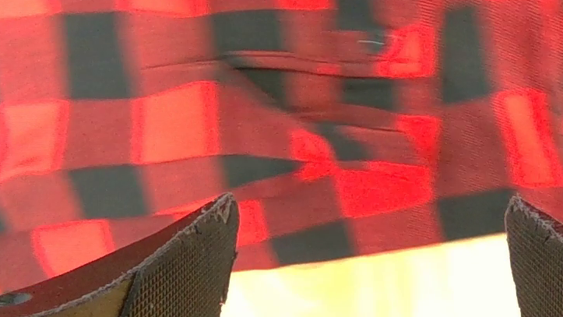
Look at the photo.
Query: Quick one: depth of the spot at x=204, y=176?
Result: About 9.7 inches
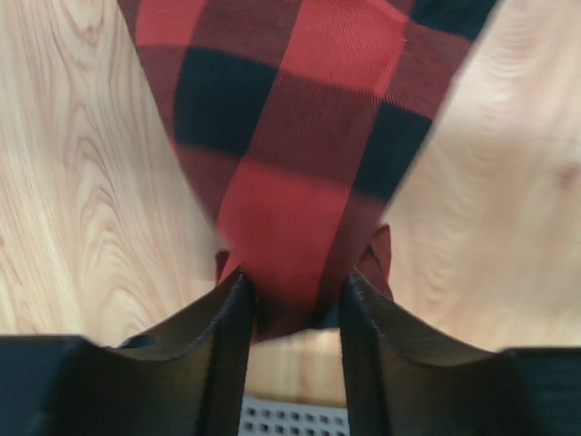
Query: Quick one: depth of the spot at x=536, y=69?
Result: About 7.6 inches
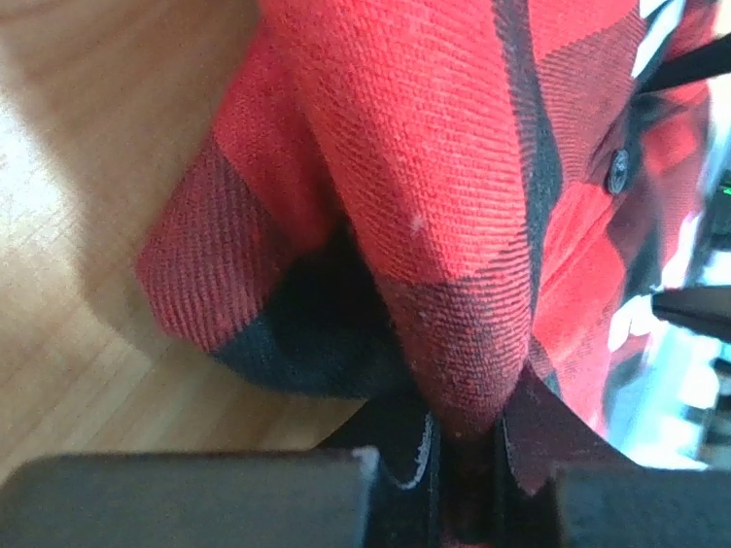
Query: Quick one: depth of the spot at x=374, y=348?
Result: About 4.2 inches
